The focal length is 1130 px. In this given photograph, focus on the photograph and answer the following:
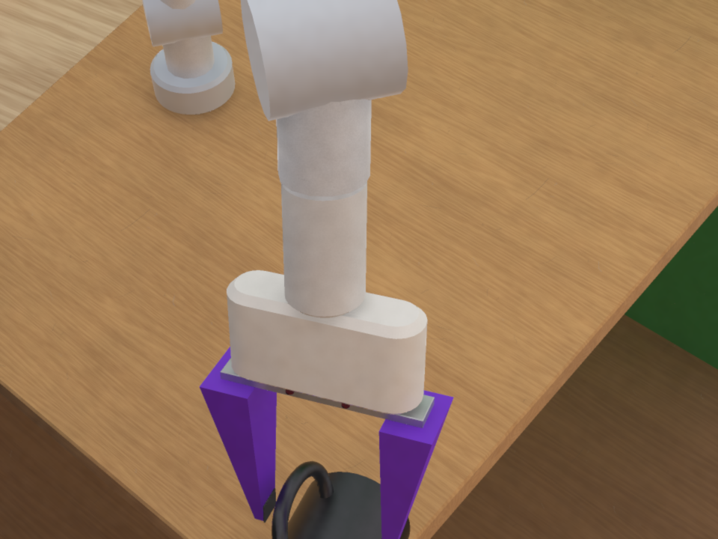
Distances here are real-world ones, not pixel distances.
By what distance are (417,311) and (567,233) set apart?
420 millimetres

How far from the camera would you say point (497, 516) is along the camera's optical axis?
1764mm

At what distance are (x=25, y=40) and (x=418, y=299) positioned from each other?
1.731 ft

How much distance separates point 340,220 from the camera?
565 mm

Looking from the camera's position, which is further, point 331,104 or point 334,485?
point 334,485

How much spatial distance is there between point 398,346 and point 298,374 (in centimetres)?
6.6

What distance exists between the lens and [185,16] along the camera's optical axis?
1.019 metres

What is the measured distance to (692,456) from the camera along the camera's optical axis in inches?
71.76

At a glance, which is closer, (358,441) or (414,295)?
(358,441)

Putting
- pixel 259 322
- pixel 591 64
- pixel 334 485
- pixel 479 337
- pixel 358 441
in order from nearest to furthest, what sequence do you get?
pixel 259 322
pixel 334 485
pixel 358 441
pixel 479 337
pixel 591 64

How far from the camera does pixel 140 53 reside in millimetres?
1160

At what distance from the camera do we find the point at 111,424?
881 mm

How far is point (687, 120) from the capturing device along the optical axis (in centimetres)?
107.9

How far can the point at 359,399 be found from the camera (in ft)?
2.039

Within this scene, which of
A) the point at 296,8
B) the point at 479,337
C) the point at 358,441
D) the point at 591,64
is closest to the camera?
the point at 296,8

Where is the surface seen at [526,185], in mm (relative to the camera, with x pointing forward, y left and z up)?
(1031, -152, 77)

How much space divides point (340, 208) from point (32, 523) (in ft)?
4.534

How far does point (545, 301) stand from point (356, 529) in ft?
1.017

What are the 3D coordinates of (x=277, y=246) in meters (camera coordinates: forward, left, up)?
(0.992, 0.072, 0.020)

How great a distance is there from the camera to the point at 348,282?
58.8cm

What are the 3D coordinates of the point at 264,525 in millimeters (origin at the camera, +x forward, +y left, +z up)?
(824, 69, -187)

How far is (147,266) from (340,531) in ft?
1.178
